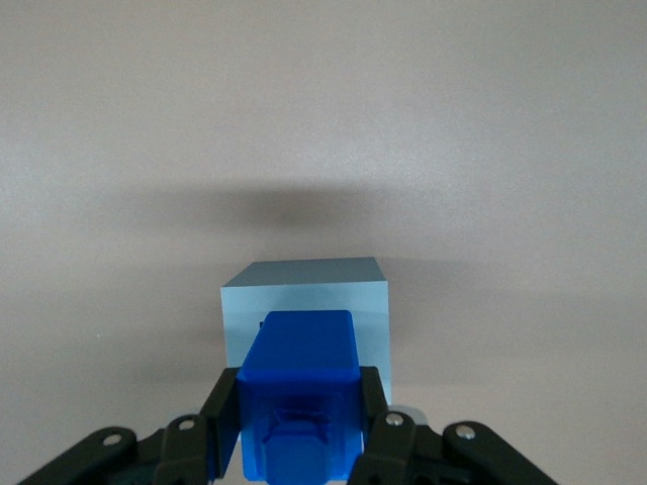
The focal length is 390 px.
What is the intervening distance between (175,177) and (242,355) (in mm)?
143

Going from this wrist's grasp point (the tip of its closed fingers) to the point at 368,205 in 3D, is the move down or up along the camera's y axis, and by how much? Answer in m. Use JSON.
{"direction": "up", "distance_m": 0.080}

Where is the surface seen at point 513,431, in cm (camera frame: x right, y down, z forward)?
(14.2, 14.5, 29.7)

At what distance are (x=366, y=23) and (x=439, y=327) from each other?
22.3 cm

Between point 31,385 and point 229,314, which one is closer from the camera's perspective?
point 229,314

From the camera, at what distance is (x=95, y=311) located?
295 millimetres

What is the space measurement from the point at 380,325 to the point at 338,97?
0.160m

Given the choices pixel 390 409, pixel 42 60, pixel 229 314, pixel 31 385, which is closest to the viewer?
pixel 390 409

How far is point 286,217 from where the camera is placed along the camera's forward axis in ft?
0.929

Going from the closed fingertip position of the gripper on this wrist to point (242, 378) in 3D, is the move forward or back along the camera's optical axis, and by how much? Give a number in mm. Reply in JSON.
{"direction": "back", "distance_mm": 21}

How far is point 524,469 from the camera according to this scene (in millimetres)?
86

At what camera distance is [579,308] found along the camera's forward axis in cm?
28.5

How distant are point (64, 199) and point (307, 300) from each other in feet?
0.683

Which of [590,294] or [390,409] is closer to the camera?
[390,409]

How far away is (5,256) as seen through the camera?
29.2 centimetres

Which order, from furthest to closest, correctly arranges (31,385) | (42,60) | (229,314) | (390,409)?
(31,385) > (42,60) > (229,314) > (390,409)

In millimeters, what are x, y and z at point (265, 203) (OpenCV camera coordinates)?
(-45, -29, 282)

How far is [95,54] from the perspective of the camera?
0.273m

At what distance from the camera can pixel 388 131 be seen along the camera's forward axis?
274mm

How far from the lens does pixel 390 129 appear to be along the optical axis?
0.274 metres

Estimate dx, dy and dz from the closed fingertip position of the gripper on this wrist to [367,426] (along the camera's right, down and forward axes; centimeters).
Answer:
(2.1, 0.1, -4.1)

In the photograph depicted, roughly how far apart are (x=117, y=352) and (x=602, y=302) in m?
0.367

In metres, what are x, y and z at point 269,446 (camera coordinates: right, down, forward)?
(-0.018, 0.063, 0.120)

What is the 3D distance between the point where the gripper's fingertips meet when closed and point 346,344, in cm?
2.1

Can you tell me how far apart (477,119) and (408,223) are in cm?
8.7

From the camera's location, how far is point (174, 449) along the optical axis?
0.308ft

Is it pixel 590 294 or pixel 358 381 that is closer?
pixel 358 381
